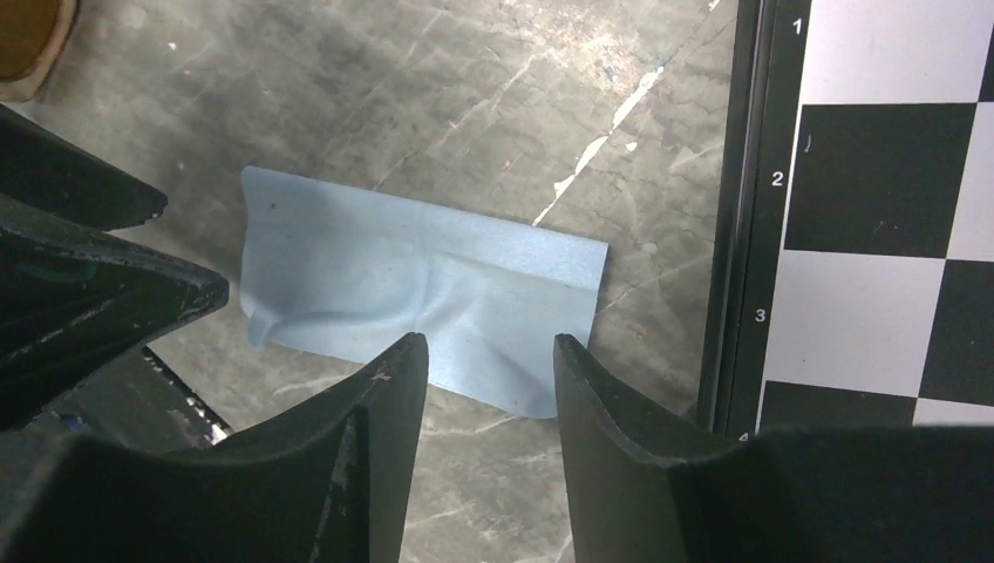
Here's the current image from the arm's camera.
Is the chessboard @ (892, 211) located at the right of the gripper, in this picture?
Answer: Yes
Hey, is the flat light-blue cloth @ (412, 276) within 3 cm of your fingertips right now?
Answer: No
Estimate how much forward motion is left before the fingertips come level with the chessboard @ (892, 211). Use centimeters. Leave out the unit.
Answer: 0.9
